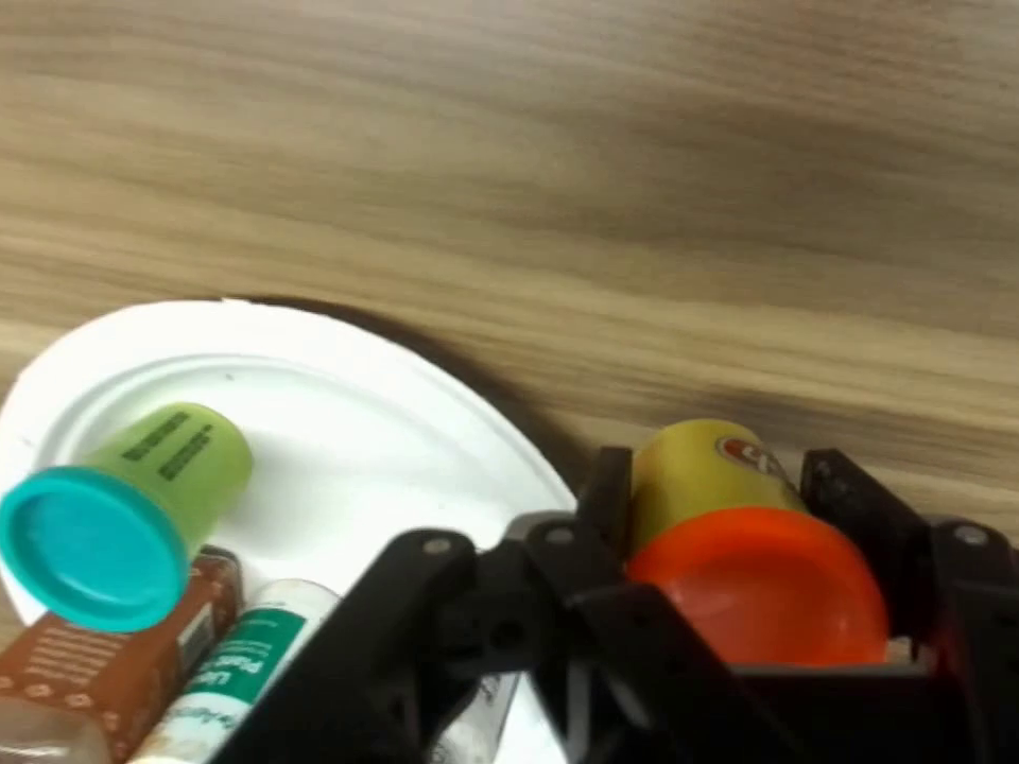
The breadth of the green cup at pixel (104,523) is about 0.05 m.
From the lens, the orange lid at pixel (765,579) is about 0.14 m away.
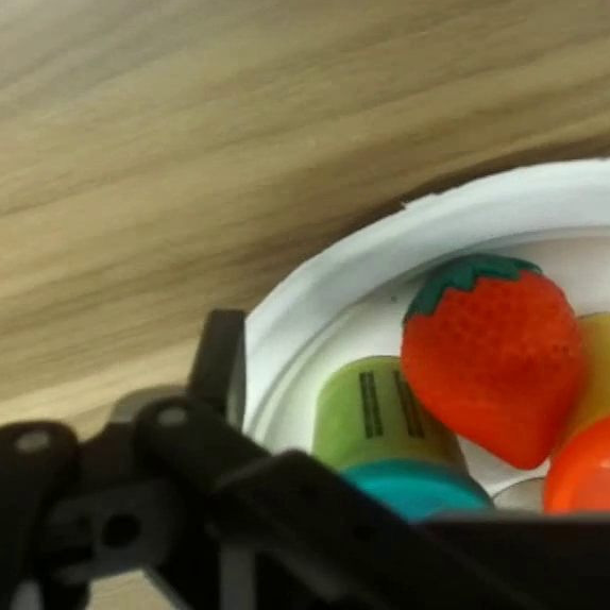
The breadth of the red strawberry at pixel (492,353) is about 0.04 m.
From the lens, the red strawberry at pixel (492,353) is about 0.17 m away.
